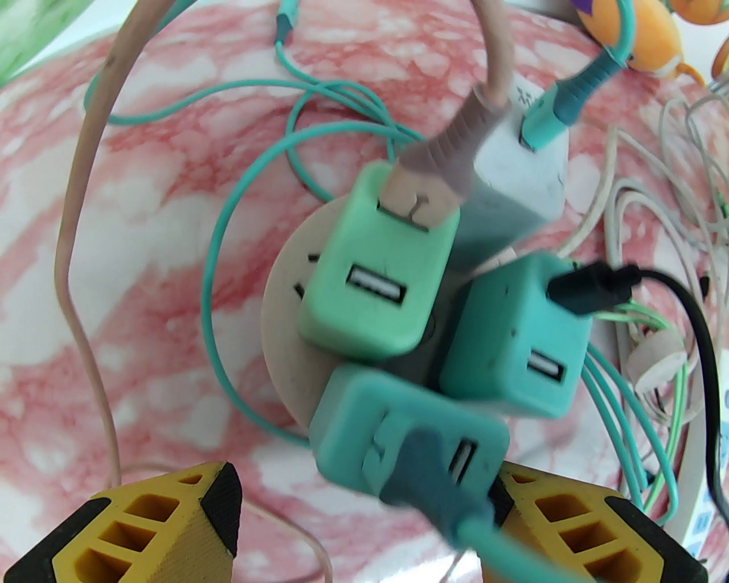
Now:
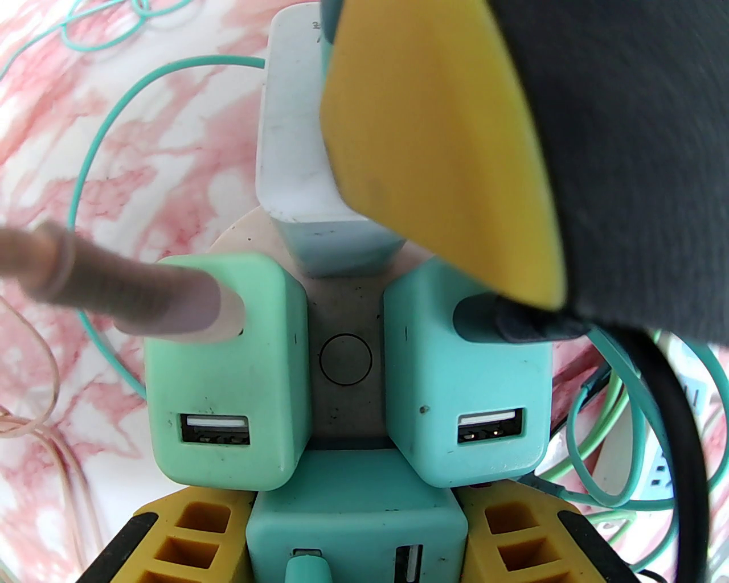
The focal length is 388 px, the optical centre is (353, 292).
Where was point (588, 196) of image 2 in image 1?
moved
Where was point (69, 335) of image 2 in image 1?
[358, 548]
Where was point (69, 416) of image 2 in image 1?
out of view
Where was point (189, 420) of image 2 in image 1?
moved
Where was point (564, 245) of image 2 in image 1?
moved
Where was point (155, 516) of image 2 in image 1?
on the gripper
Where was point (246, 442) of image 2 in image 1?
moved
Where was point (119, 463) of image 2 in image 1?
out of view
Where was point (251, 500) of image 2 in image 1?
on the gripper
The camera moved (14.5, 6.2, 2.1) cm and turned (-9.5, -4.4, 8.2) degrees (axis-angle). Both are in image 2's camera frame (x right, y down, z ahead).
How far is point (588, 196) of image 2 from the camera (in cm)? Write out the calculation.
Match in image 1: it moved, so can't triangulate
Estimated depth ≈ 2.0 cm
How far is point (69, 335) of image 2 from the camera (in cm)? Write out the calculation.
Match in image 1: (358, 548)
Lens distortion: too large to triangulate
Estimated depth ≈ 12.5 cm
